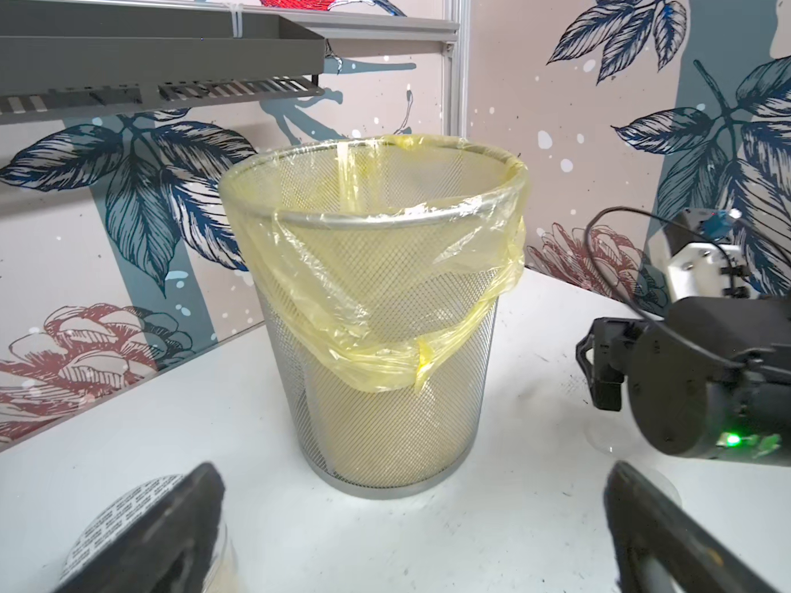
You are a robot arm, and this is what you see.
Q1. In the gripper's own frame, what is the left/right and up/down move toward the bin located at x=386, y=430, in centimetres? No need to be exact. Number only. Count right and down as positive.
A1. [-2, 18]

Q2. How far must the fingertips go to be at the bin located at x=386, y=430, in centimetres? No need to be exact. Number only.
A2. 25

